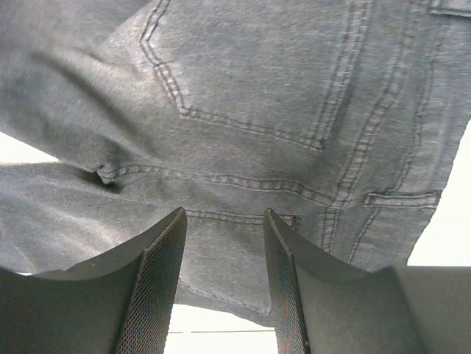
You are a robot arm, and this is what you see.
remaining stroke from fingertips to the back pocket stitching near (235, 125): 4.1 in.
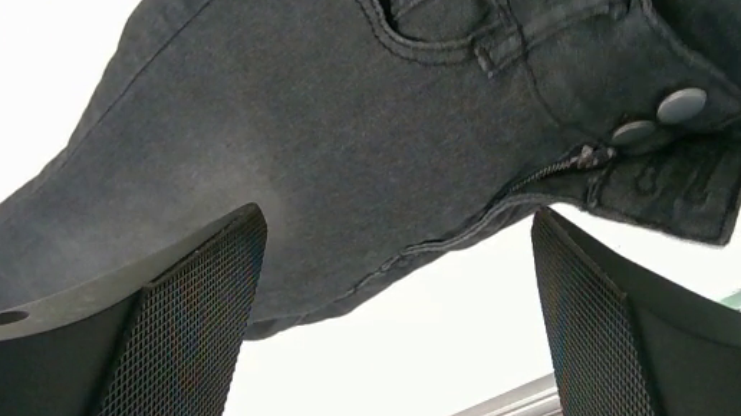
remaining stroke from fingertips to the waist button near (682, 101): 2.9 in.
